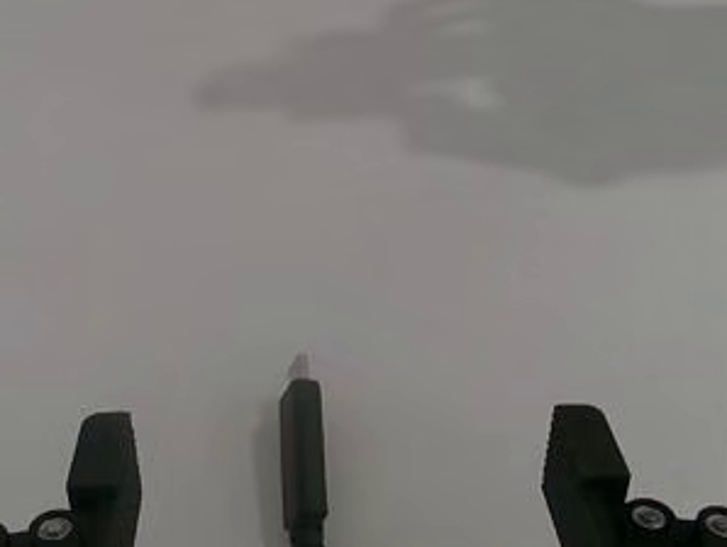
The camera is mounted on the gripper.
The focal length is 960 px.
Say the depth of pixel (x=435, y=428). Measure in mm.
200 mm or so.
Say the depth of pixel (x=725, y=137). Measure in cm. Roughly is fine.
About 26 cm.
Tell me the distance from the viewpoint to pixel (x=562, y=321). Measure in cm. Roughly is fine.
I'd estimate 22 cm.
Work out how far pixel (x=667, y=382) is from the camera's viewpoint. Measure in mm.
Somewhere near 209 mm.
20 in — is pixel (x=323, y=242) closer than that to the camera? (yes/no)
Yes
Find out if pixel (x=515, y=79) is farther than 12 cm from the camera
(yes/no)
Yes
